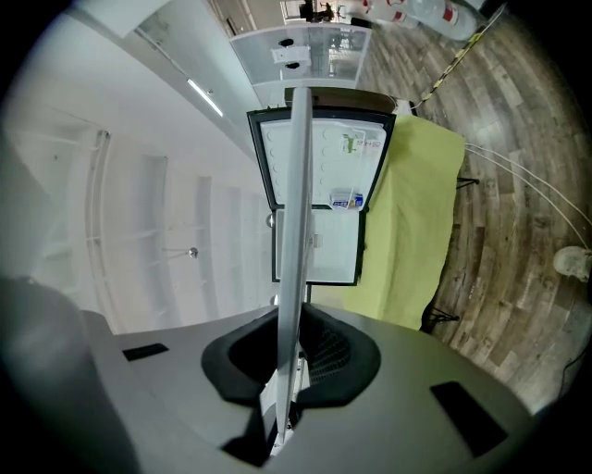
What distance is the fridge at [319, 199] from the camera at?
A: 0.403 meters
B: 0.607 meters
B
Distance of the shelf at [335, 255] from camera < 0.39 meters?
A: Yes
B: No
B
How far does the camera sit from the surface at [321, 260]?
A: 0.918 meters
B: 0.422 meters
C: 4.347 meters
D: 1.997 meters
A
